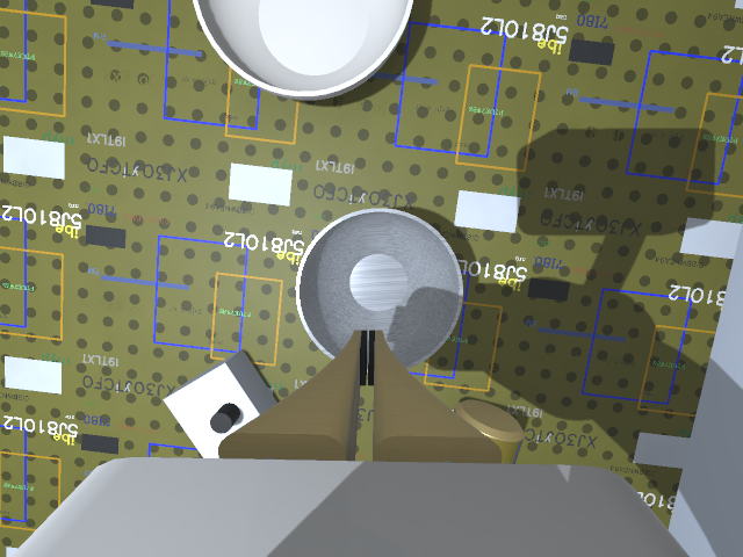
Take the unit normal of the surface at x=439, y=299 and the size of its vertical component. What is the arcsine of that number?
around 28 degrees

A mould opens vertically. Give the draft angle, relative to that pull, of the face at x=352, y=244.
around 38 degrees

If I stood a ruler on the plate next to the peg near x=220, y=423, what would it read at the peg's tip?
around 15 mm

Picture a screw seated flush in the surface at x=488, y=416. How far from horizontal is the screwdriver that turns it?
around 0 degrees

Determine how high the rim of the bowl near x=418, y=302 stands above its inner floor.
around 53 mm

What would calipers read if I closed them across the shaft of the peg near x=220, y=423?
around 16 mm

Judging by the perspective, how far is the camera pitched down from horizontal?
around 83 degrees

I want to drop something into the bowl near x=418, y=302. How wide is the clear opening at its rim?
around 106 mm

